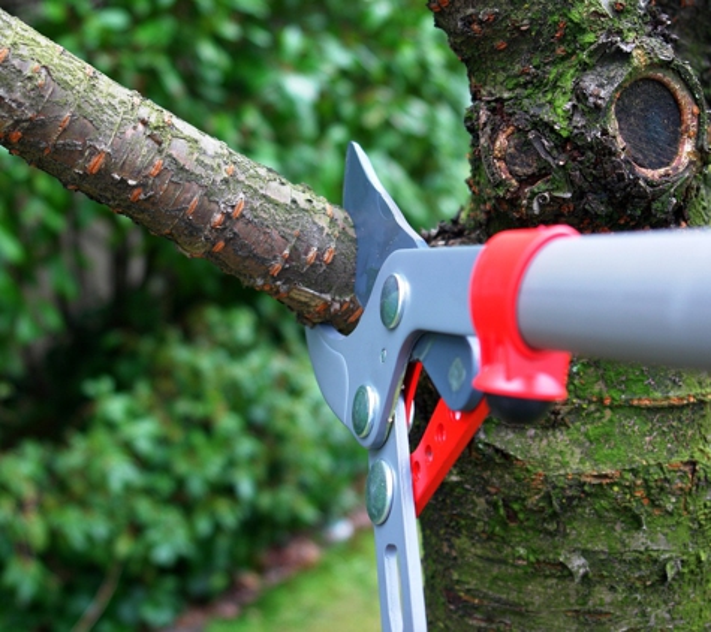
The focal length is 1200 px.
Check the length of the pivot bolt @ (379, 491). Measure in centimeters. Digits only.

1.9

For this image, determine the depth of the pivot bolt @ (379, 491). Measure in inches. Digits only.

13.5

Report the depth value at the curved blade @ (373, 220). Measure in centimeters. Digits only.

37.4

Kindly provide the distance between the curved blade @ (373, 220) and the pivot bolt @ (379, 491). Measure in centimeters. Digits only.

8.6

